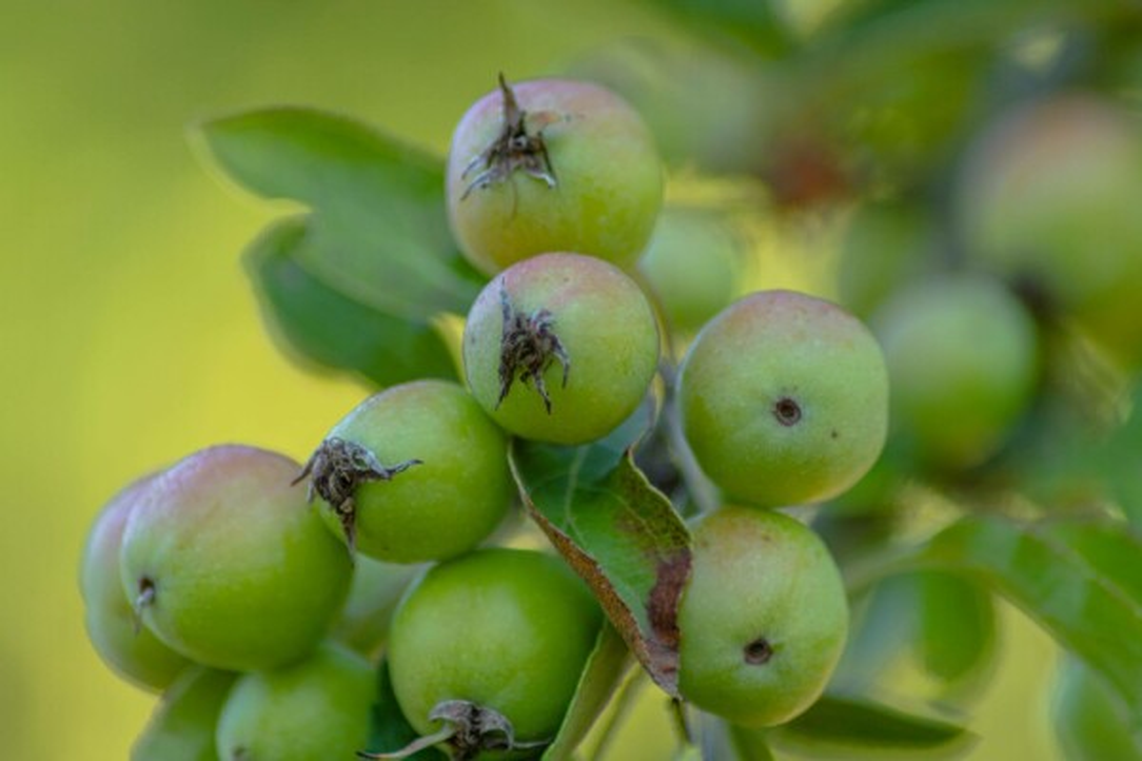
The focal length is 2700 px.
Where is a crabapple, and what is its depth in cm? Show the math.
Location: (233, 560)
Endpoints: (157, 476), (313, 647)
Apparent span = √((313 − 157)² + (647 − 476)²) = 231 px
Physical span ≈ 2.6 cm
Distance = focal length × physical span ÷ apparent span = 2700 × 2.6 ÷ 231 = 30.4 cm
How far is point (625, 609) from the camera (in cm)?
28.0
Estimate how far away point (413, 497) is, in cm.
29.2
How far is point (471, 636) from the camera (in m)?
0.291
